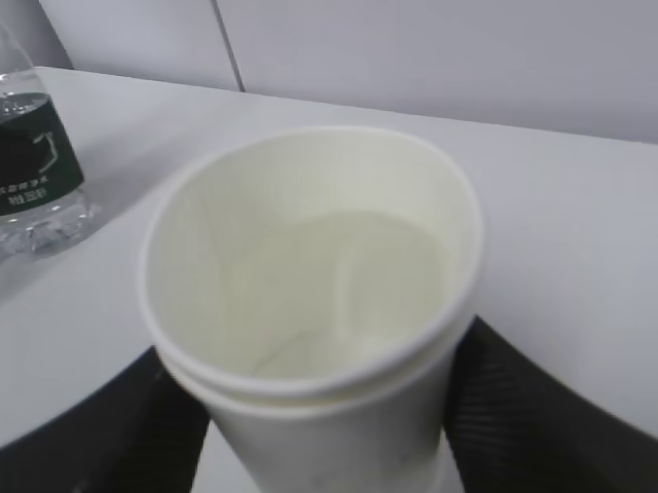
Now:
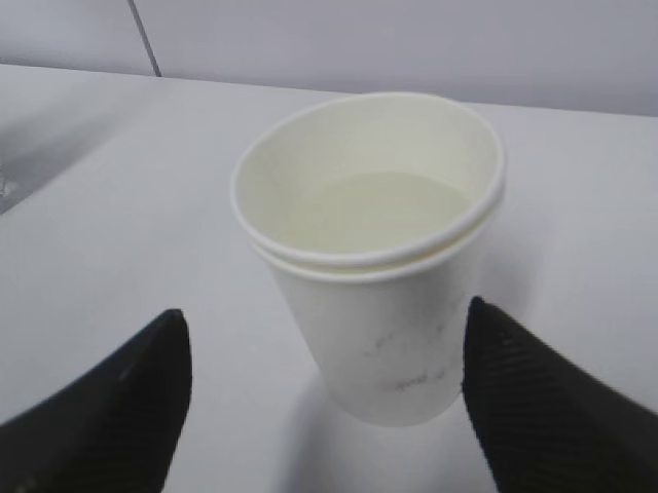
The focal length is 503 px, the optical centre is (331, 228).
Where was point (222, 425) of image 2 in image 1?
out of view
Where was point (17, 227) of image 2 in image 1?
[98, 256]
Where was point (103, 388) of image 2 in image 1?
on the gripper
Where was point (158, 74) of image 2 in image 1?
[242, 88]
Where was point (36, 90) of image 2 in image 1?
[124, 103]
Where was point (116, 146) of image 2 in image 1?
[196, 169]
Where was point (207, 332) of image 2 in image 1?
hidden
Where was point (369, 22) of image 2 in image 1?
[467, 39]
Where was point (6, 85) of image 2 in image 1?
[97, 97]
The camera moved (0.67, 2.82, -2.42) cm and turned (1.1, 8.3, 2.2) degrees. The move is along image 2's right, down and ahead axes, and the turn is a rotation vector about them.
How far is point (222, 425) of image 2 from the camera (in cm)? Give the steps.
In image 1: out of view, so can't triangulate
Depth by eye: about 17.6 cm
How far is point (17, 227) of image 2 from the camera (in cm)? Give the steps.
In image 1: (98, 256)
Lens distortion: small
Without the rotation = (98, 256) rotated by (-1.1, -8.3, -2.2) degrees = (4, 280)
Disparity in y = 280 - 227 = 53 px
Pixels from centre = 280 - 228 = 52 px
Depth = (focal length * move down - pixels from centre * move ahead) / disparity = (503 * 2.82 - 52 * (-2.42)) / 53 = (1418.46 - (-125.84)) / 53 = 1544.3 / 53 = 29.1 cm
